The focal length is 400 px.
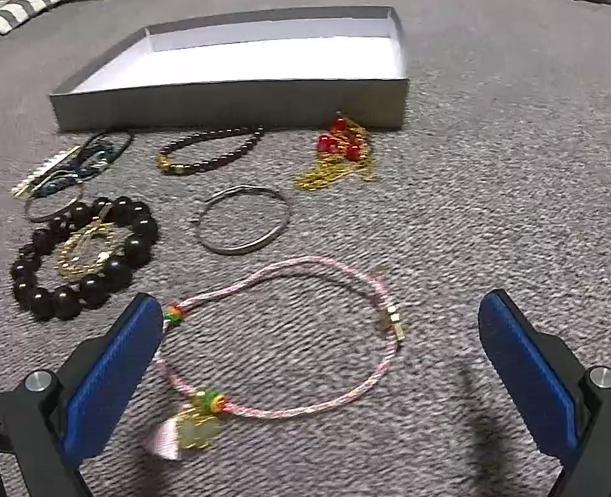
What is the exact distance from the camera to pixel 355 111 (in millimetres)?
242

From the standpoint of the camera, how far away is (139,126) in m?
0.276

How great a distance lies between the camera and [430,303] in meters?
0.147

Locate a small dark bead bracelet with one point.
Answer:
[210, 148]

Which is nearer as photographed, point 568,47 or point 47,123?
point 47,123

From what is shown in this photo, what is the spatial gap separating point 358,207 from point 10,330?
0.186 metres

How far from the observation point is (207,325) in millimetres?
148

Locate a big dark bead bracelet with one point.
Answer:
[85, 258]

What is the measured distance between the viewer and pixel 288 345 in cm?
14.0

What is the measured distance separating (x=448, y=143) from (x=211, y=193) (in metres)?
0.145

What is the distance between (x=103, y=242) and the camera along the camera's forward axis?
19.3 cm

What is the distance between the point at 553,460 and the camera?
101 mm

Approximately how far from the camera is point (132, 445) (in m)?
0.120

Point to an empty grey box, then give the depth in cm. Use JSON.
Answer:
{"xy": [231, 101], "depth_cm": 24.9}

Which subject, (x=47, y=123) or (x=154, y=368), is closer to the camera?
(x=154, y=368)

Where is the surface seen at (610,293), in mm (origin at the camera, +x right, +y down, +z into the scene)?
(131, 25, 134)

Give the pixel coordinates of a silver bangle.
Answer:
(245, 220)

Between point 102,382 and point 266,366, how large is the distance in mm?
67

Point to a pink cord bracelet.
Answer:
(283, 338)

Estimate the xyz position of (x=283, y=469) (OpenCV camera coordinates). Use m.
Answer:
(-0.008, 0.073, 0.116)

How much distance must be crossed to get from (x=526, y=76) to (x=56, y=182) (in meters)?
0.403

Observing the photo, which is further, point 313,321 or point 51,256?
point 51,256
